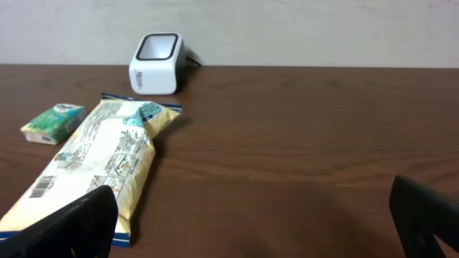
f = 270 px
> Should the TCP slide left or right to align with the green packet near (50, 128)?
left
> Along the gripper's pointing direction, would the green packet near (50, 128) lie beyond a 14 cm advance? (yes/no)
yes
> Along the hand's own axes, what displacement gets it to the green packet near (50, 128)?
28.2 cm left; 11.2 cm down; 25.8 cm forward
